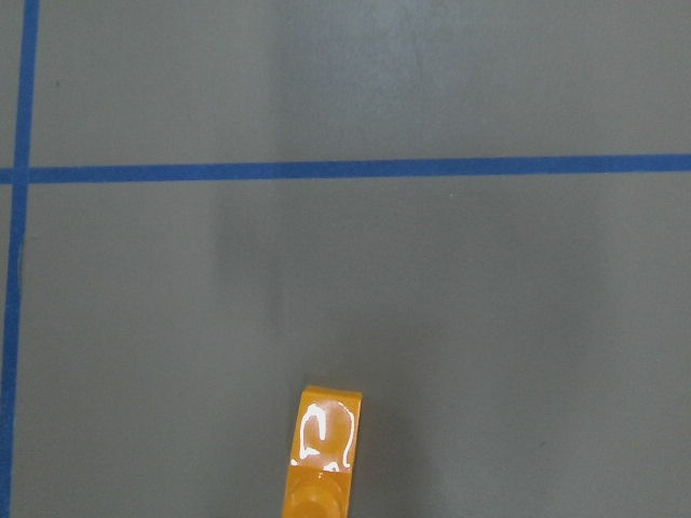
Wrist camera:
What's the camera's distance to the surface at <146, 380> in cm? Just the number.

28.8

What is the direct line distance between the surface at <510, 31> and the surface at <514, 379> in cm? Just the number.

19.7

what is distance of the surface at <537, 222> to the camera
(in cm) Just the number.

27.9

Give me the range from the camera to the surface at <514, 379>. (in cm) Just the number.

27.5

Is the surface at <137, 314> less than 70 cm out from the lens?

yes

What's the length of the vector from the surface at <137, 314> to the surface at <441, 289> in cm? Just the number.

17.6

